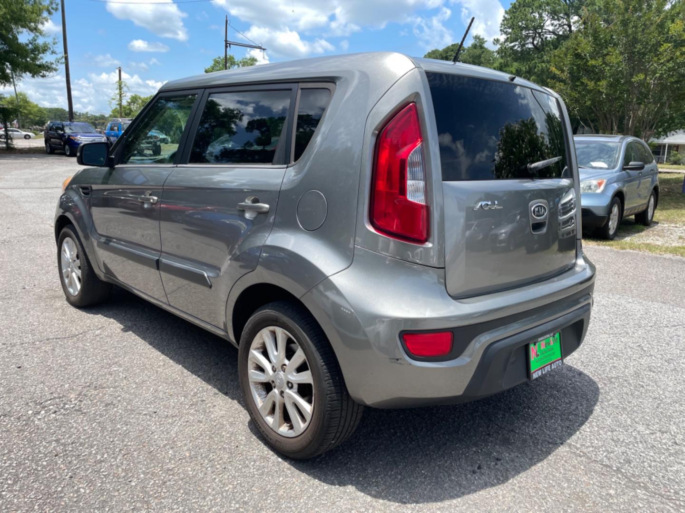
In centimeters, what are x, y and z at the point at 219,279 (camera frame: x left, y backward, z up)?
(66, -291, -12)

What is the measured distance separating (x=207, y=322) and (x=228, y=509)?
117cm

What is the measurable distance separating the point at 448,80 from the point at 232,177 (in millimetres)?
1207

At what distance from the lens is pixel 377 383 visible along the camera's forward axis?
2205 mm

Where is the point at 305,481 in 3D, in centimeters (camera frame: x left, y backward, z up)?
(17, -245, -102)

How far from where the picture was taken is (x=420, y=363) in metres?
2.17

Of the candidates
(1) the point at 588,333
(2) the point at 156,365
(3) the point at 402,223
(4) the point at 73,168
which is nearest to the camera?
(3) the point at 402,223

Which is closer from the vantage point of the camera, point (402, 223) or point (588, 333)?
point (402, 223)

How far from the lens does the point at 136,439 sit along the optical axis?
2738mm

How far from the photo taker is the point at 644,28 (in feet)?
49.1

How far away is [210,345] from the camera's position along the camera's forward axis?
4.03 meters

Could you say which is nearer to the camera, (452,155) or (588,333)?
(452,155)

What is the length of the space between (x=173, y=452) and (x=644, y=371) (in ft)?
10.1

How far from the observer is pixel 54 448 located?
8.70ft

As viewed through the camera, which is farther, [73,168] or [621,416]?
[73,168]

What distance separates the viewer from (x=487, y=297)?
2.33 metres

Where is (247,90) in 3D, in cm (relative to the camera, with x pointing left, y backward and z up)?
(53, -300, 92)

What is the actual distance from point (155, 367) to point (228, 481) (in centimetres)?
140

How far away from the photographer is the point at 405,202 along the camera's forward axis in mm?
2182

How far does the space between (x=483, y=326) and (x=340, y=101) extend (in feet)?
3.81

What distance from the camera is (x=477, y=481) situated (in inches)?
97.2

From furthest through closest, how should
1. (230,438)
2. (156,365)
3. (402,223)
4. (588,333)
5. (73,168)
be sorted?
(73,168) → (588,333) → (156,365) → (230,438) → (402,223)

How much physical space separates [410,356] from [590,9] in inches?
1677
